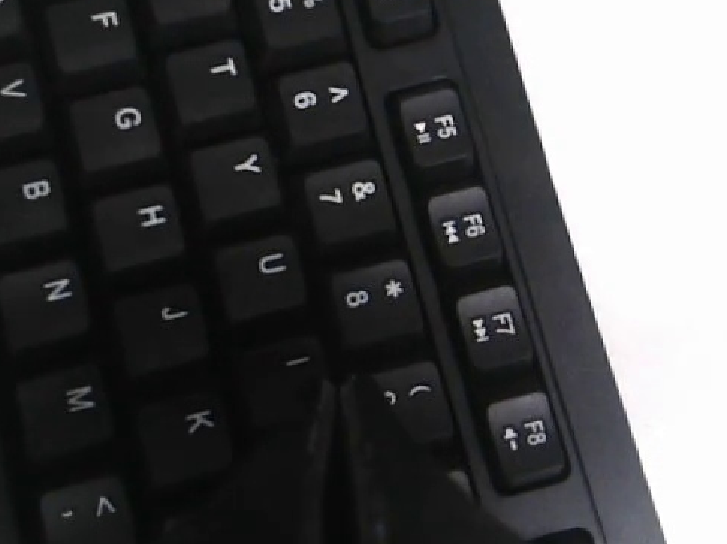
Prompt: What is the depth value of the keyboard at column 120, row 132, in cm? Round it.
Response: about 13 cm

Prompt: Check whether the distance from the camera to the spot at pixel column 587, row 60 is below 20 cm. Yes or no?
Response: yes

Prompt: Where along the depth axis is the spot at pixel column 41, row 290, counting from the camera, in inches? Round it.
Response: about 5 in

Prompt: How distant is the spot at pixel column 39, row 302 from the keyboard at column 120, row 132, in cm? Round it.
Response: about 3 cm

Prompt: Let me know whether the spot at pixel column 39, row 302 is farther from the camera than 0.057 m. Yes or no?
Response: yes

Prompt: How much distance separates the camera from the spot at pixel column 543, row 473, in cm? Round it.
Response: about 13 cm

